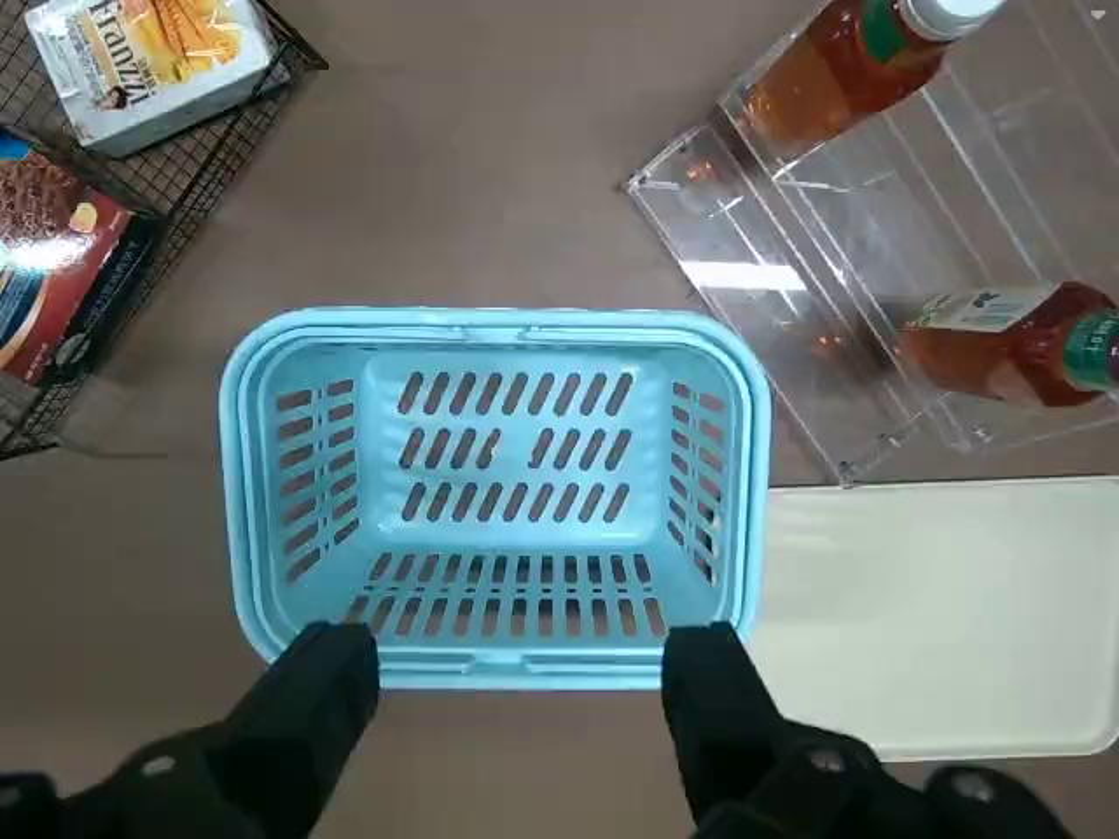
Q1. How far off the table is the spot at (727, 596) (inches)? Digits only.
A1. 6.7

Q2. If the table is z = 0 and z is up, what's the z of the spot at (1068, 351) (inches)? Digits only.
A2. 8.9

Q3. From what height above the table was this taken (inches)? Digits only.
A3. 22.4

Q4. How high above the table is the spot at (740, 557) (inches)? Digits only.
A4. 7.0

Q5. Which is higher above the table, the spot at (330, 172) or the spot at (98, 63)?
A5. spot at (98, 63)

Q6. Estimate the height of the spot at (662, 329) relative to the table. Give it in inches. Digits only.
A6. 7.1

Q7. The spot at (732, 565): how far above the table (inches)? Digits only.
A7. 6.8

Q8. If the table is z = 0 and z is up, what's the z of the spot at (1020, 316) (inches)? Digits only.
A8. 7.6

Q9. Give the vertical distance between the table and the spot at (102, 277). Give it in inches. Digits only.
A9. 2.1

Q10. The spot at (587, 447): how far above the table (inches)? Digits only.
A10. 0.0

